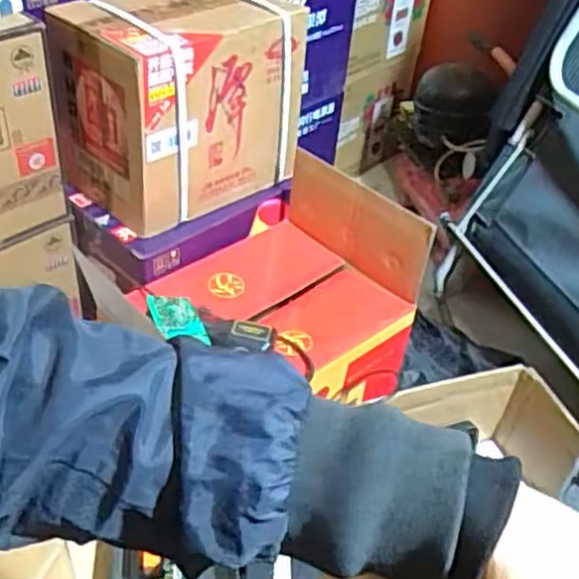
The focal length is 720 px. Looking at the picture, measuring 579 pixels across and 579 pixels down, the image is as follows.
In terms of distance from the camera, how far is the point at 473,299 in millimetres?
1386

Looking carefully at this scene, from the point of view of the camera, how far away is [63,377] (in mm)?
305

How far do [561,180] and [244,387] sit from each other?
0.989 metres

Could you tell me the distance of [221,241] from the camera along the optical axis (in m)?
1.141

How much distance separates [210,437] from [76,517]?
77mm

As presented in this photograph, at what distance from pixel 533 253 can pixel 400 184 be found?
489mm

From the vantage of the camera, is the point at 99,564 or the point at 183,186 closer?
the point at 99,564

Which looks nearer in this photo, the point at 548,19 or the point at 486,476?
the point at 486,476

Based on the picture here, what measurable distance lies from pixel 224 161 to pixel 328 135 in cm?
59.0

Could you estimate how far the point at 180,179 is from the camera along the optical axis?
3.462 feet

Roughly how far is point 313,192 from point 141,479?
0.867 metres

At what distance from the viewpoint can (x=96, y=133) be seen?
3.411 feet

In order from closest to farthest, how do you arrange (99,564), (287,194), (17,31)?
1. (99,564)
2. (17,31)
3. (287,194)

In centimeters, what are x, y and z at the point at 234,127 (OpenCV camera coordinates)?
(-8.4, -24.4, 108.2)

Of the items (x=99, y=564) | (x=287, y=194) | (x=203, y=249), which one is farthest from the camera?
(x=287, y=194)

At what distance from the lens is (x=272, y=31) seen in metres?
1.027

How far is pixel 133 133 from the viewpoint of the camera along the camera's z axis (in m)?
0.985

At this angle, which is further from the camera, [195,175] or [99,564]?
[195,175]

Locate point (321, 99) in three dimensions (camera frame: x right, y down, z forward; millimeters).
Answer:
(63, -392, 1499)

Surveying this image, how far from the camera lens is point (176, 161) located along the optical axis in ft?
3.367

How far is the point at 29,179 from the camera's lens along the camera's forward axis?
1032 millimetres

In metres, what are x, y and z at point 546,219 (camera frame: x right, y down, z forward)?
(0.407, -0.111, 1.191)

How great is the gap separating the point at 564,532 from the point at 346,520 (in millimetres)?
87
